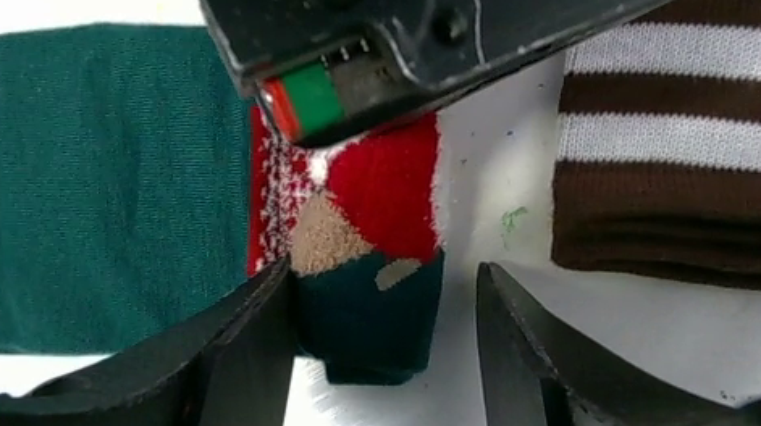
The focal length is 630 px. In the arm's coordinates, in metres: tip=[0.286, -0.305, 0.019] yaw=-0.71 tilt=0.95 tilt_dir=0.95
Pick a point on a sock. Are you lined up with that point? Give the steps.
Sock: at (353, 210)
Spot straight below the gripper: (387, 272)
Offset right in the picture ≈ -0.004 m
Offset up in the picture ≈ 0.014 m
Picture right, in the arm's axes = (cos(yaw), sin(yaw)) = (cos(-0.71), sin(-0.71)) = (0.758, -0.652)
Picture up, in the arm's axes = (-sin(yaw), cos(yaw)) = (0.652, 0.758)
Move = offset right × picture right + offset up × picture up = -0.004 × (0.758, -0.652) + 0.014 × (0.652, 0.758) = (0.006, 0.013) m
Goal = tip + move = (0.286, -0.305) + (0.006, 0.013) = (0.292, -0.292) m
Distance to move = √(0.006² + 0.013²) = 0.014 m
Lined up (within 0.02 m)? 0.014 < 0.02, so yes
